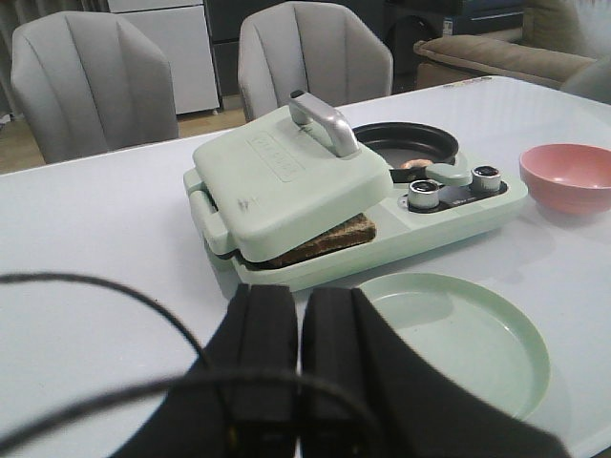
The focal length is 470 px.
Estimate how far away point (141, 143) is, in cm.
172.4
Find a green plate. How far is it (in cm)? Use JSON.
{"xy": [470, 333], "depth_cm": 42.3}
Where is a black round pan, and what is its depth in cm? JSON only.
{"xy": [402, 142], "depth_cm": 68.8}
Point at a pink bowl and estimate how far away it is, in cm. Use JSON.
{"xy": [565, 166], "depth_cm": 61.5}
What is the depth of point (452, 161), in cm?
59.3
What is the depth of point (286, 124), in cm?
56.9
